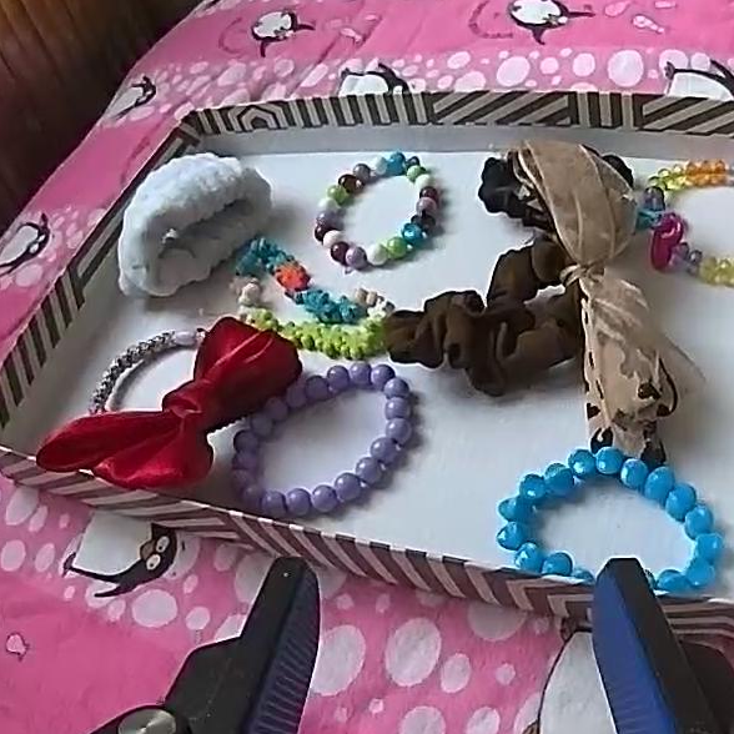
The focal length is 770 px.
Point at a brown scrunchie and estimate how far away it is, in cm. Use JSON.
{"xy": [501, 341], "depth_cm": 27.1}
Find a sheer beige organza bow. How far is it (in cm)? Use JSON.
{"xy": [592, 206], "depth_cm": 26.9}
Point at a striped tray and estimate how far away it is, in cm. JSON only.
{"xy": [508, 116], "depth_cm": 34.7}
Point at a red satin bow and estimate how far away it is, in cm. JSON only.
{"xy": [161, 448], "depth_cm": 24.7}
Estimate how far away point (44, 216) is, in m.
0.42
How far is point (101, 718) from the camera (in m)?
0.23
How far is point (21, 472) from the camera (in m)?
0.28
